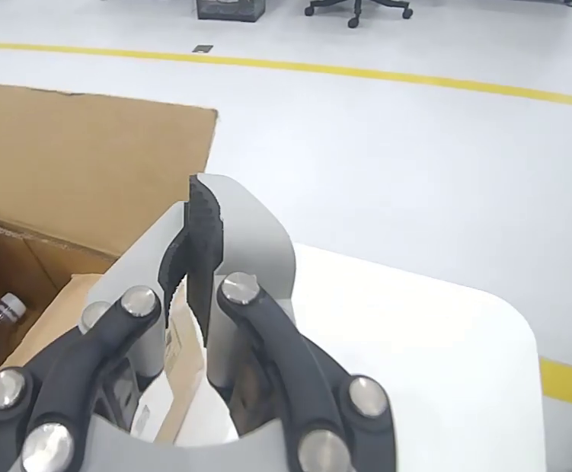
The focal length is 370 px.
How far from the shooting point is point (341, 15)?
249.5 cm

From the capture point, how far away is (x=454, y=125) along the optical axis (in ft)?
5.65

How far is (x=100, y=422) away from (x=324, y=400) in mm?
40

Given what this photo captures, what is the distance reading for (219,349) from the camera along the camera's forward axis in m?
0.09

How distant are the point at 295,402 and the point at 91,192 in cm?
24.1

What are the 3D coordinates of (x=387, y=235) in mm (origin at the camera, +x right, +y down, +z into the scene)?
(321, 0, 1313)

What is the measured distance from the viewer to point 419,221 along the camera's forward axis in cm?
136.5

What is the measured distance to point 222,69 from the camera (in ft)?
6.57

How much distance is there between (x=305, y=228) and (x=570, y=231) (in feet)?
2.83

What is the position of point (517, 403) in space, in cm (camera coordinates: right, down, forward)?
(20.3, 14.8, 37.5)

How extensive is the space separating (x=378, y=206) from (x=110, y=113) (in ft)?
4.04

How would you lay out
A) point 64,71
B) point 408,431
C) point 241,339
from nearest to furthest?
1. point 241,339
2. point 408,431
3. point 64,71

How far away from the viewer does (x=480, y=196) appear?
145.5 centimetres

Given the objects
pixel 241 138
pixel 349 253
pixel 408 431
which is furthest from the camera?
pixel 241 138

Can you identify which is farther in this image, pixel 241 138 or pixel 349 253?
pixel 241 138

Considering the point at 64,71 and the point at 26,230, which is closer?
the point at 26,230

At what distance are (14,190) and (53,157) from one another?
5.1 cm

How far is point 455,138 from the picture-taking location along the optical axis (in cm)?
166.8

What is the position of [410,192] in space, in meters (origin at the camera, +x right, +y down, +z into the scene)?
(0.441, -0.158, 1.452)

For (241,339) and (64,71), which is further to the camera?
(64,71)

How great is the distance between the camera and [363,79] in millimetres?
1951

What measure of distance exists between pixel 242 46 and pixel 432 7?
4.515ft

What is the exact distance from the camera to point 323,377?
0.245 feet
